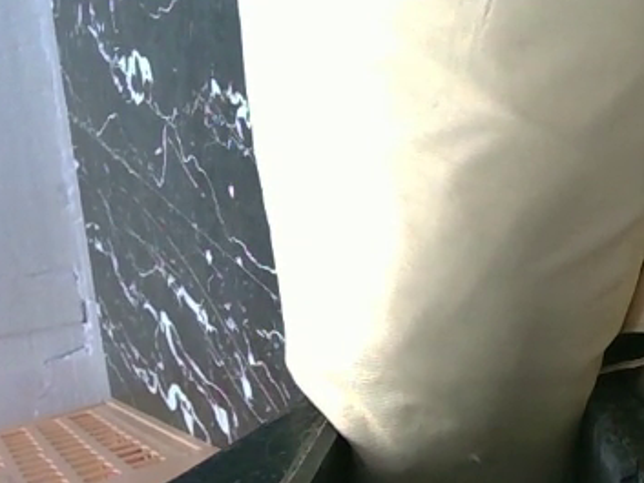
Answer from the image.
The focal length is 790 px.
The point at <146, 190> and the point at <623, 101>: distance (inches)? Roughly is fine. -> It comes to 14 inches.
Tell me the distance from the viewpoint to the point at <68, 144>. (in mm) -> Its depth is about 572 millimeters.
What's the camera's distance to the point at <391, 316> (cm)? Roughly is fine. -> 10 centimeters or so.
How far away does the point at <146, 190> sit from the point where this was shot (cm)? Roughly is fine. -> The point at <146, 190> sits about 41 centimeters away.
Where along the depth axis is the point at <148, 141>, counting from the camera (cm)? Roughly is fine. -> Close to 39 centimeters.
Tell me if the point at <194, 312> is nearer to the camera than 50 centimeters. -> yes
